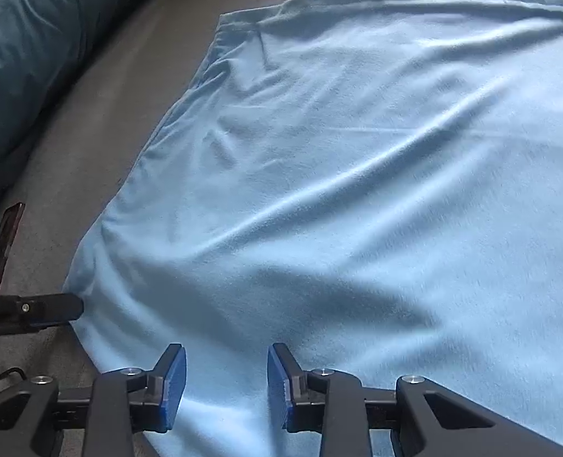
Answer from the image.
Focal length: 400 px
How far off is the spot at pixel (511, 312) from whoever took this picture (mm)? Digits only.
116
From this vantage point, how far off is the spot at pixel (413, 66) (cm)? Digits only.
19.4
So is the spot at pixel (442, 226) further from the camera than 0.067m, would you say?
Yes
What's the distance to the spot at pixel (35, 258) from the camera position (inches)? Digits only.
14.7
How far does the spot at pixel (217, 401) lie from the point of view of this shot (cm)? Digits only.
16.8
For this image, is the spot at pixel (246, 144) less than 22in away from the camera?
Yes
